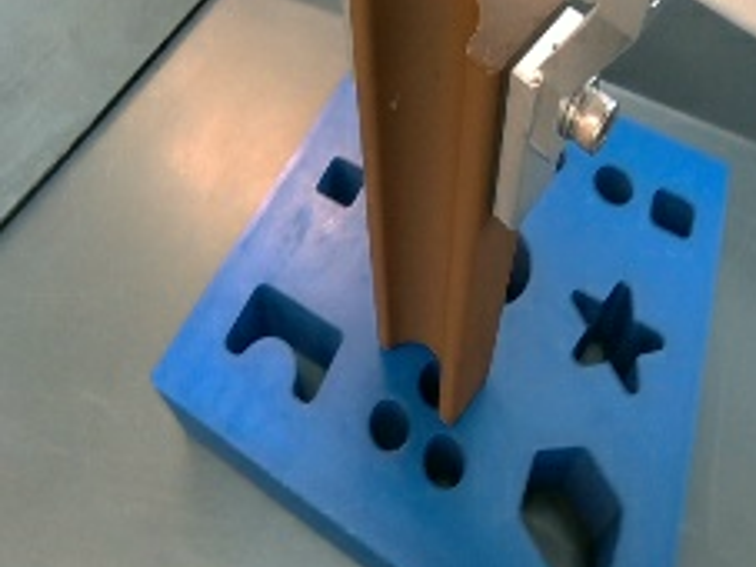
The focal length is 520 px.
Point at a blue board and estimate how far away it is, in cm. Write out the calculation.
Location: (547, 518)
Edges: (180, 334), (698, 406)
Apparent size = √((698 - 180)² + (406 - 334)²) = 523 px
Real size ≈ 23.7 cm
Depth = focal length × real size / apparent size = 520 × 23.7 / 523 = 23.6 cm
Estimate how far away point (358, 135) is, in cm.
30.1
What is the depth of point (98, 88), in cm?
37.0
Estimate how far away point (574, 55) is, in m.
0.10
